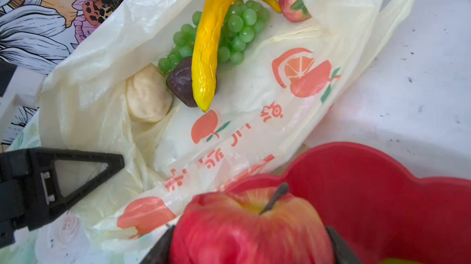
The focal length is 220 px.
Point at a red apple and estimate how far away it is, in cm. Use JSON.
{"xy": [248, 263], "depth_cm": 6.2}
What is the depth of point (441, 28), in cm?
22.3
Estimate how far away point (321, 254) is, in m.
0.070
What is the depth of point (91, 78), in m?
0.225
